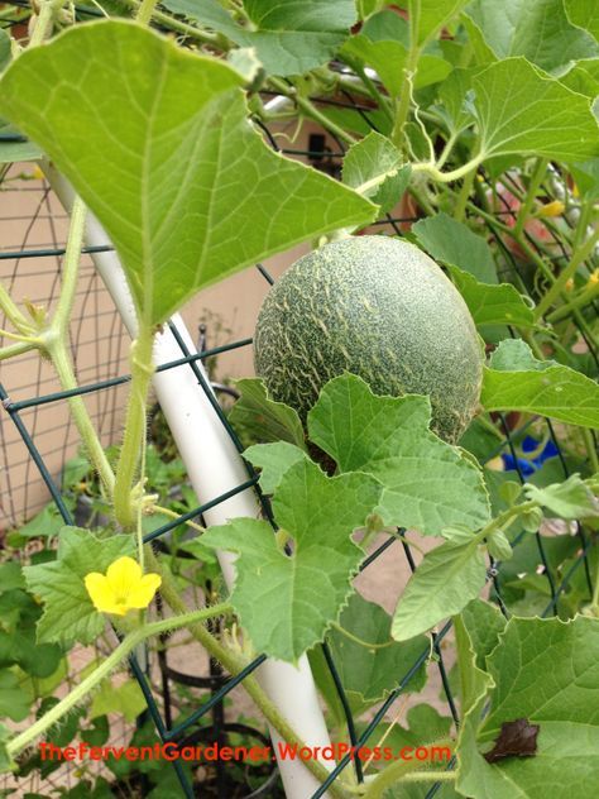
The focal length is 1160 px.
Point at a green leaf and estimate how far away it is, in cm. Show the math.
Location: (314, 561)
Endpoints: (258, 650), (334, 478)
Apparent size = sqrt((334 - 258)^2 + (650 - 478)^2) = 188 px
Real size ≈ 8.1 cm
Distance from the camera = focal length * real size / apparent size = 1160 * 8.1 / 188 = 50.0 cm
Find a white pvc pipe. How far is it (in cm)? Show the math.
Location: (209, 481)
Endpoints: (52, 167), (325, 794)
Apparent size = sqrt((325 - 52)^2 + (794 - 167)^2) = 684 px
Real size ≈ 36.0 cm
Distance from the camera = focal length * real size / apparent size = 1160 * 36.0 / 684 = 61.1 cm
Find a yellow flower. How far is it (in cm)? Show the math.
Location: (121, 587)
Endpoints: (87, 592), (161, 582)
Apparent size = sqrt((161 - 87)^2 + (592 - 582)^2) = 75 px
Real size ≈ 3.2 cm
Distance from the camera = focal length * real size / apparent size = 1160 * 3.2 / 75 = 49.5 cm
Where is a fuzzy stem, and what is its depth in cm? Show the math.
Location: (63, 354)
Endpoints: (76, 197), (109, 496)
Apparent size = sqrt((109 - 76)^2 + (496 - 197)^2) = 301 px
Real size ≈ 14.5 cm
Distance from the camera = focal length * real size / apparent size = 1160 * 14.5 / 301 = 55.9 cm
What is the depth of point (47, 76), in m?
0.40
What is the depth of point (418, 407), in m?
0.56
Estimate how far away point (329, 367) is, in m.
0.60
